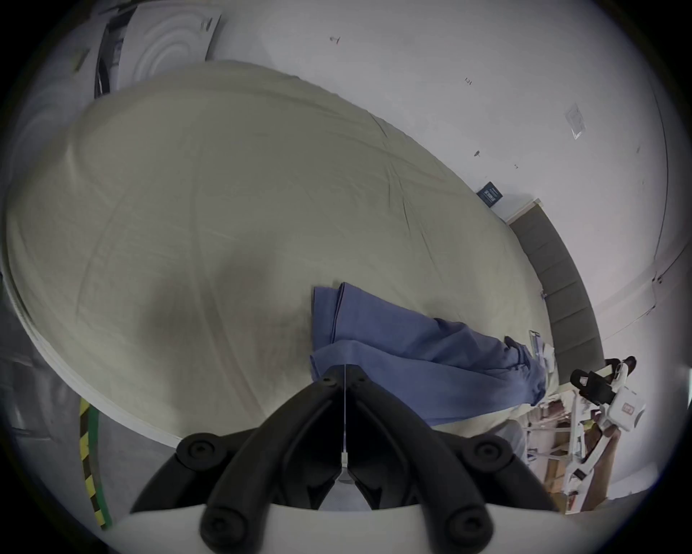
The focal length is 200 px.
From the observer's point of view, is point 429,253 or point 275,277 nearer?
point 275,277

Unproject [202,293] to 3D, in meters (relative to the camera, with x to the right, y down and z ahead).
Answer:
(-0.121, 0.013, 0.144)

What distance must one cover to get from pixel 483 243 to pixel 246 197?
0.650 meters

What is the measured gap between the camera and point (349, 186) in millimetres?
308

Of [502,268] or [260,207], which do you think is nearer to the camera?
[260,207]

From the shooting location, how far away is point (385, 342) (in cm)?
19.9

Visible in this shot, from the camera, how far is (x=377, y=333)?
19.8 cm

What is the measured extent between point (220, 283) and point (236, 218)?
0.075 meters

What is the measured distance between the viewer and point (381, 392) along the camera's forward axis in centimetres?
7.8

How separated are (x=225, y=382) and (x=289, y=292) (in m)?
0.098

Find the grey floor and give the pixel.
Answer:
(44,442)

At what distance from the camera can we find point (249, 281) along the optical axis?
0.558 feet

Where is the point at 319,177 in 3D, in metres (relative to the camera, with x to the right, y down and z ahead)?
(-0.040, -0.151, 0.284)

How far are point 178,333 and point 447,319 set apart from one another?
0.330 metres

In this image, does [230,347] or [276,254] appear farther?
[276,254]

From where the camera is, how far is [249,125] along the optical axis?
26.9 centimetres

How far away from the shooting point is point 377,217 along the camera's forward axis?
30.5 centimetres

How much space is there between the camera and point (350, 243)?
251 mm
